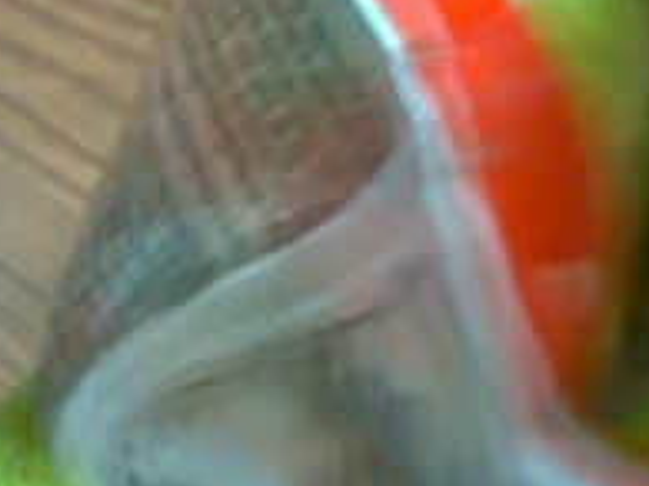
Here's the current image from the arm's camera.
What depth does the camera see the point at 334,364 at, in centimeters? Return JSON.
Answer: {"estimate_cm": 10.1}
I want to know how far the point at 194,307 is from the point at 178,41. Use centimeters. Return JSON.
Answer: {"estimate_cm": 4.9}
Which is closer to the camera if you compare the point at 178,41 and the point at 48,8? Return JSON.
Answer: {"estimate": "point at 178,41"}
